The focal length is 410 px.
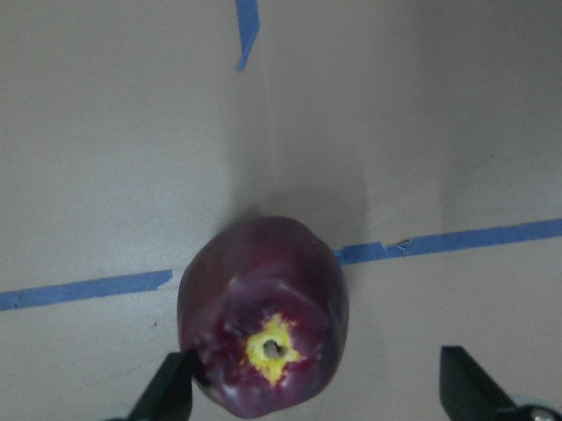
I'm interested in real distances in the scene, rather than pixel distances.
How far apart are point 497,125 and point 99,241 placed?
8.19 inches

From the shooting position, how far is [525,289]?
0.721ft

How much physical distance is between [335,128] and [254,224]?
6.7 centimetres

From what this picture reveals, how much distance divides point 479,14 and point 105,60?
0.178 metres

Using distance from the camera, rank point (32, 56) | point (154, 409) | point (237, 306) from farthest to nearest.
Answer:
point (32, 56) → point (237, 306) → point (154, 409)

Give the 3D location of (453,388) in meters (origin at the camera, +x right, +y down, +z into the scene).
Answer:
(0.056, 0.058, 0.134)

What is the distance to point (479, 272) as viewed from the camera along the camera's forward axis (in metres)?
0.217

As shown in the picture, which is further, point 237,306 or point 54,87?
point 54,87

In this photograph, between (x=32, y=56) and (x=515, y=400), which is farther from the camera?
(x=515, y=400)

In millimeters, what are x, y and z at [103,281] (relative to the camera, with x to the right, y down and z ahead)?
(-93, 37, 211)

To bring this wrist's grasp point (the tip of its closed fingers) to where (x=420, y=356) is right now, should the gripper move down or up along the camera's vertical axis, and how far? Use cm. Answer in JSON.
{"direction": "down", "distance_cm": 2.3}

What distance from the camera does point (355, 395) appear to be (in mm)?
228

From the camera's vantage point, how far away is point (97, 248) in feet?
0.683

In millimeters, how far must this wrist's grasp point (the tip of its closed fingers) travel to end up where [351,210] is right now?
79

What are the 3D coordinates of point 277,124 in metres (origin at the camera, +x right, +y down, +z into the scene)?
(-0.002, -0.042, 0.199)

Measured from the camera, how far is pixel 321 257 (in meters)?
0.163

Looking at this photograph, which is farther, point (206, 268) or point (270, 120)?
point (270, 120)

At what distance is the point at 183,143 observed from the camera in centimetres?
20.0

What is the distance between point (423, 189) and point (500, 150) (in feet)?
0.141

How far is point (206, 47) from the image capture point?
0.192 metres

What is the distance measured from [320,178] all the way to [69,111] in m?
0.125

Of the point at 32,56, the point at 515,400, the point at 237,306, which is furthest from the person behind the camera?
the point at 515,400

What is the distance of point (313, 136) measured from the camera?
0.201m

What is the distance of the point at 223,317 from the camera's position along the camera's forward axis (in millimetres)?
143

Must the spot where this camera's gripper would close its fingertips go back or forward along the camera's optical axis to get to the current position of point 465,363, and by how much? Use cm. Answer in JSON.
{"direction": "back", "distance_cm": 3.1}

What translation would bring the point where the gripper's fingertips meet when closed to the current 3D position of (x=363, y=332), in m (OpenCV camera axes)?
(0.032, 0.009, 0.061)

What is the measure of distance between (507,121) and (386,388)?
0.513 feet
